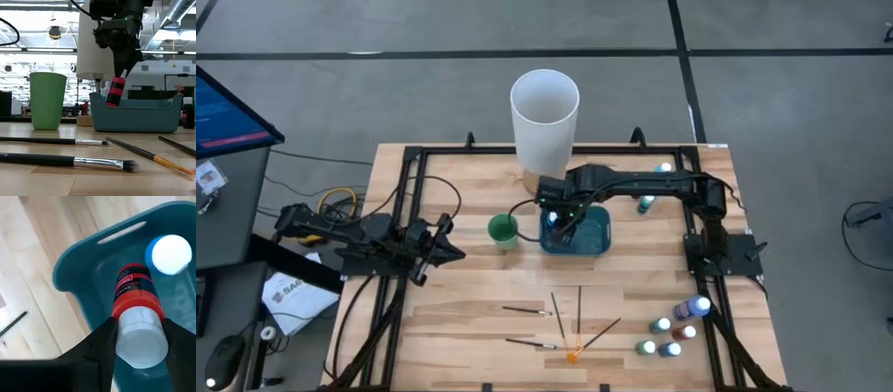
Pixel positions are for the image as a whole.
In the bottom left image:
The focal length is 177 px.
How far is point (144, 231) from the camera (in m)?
0.186
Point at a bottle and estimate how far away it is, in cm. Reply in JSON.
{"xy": [133, 297], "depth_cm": 10.6}
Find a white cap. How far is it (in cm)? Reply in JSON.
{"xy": [169, 253], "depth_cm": 11.4}
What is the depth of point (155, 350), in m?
0.089
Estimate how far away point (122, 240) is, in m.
0.196
